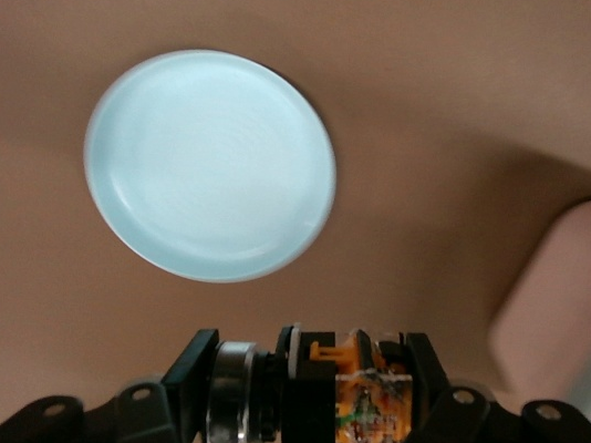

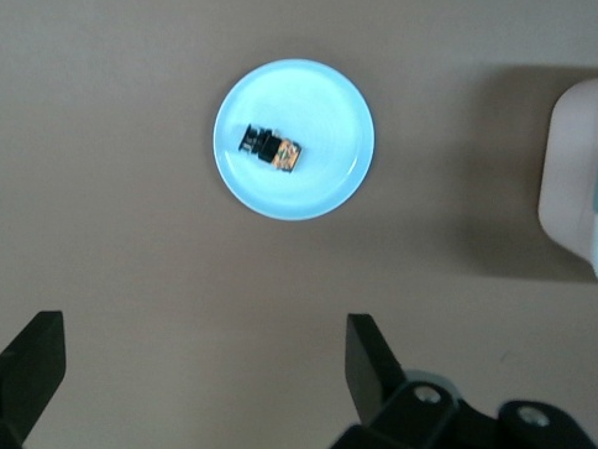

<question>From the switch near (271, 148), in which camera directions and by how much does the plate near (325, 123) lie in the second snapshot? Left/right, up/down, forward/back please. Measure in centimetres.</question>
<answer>6.6 cm to the right, then 3.0 cm up, then 2.3 cm forward.</answer>
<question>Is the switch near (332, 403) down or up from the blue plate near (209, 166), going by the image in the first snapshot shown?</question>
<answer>Down.</answer>
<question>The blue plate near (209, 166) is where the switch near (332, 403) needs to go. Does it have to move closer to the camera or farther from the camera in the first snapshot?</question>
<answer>Farther.</answer>
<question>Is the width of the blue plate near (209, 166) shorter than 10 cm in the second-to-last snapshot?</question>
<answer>No.</answer>
